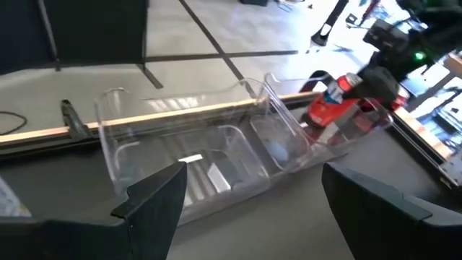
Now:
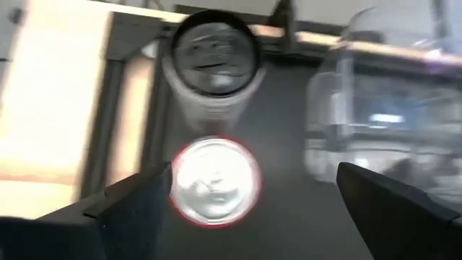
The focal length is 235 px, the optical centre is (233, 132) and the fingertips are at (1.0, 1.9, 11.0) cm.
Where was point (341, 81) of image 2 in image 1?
[103, 145]
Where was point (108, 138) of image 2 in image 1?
out of view
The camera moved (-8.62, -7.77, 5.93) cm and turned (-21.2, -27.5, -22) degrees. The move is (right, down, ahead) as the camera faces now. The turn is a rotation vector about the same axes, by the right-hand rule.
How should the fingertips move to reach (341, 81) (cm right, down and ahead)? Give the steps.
Match in image 1: (103, 145)
Lens distortion: small
With the camera's turn undone = (103, 145) rotated by (21.2, 27.5, 22) degrees = (242, 33)
Parallax in x = 242 - 341 = -99 px
Pixels from centre = 242 - 233 = 9 px
Depth = (focal length * move right - pixels from centre * move ahead) / parallax = (235 * (-8.62) - 9 * 5.93) / (-99) = (-2025.7 - 53.37) / (-99) = -2079.07 / (-99) = 21.0 cm
Right of the camera = (x - centre x) * depth / focal length = (341 - 233) * 21.0 / 235 = 9.7 cm
Down from the camera = (y - centre y) * depth / focal length = (81 - 132) * 21.0 / 235 = -4.6 cm
Offset = (right, down, depth) - fingertips = (9.7, -4.6, 21.0) - (1.0, 1.9, 11.0) = (8.7, -6.5, 10.0) cm
Between the fingers? no
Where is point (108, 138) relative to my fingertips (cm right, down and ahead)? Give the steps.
Match in image 1: out of view, so can't triangulate
Depth ~ 25.2 cm
Right of the camera = (x - centre x) * depth / focal length = (108 - 233) * 25.2 / 235 = -13.4 cm
Down from the camera = (y - centre y) * depth / focal length = (138 - 132) * 25.2 / 235 = 0.6 cm
Offset = (right, down, depth) - fingertips = (-13.4, 0.6, 25.2) - (1.0, 1.9, 11.0) = (-14.4, -1.3, 14.2) cm
Between the fingers? no
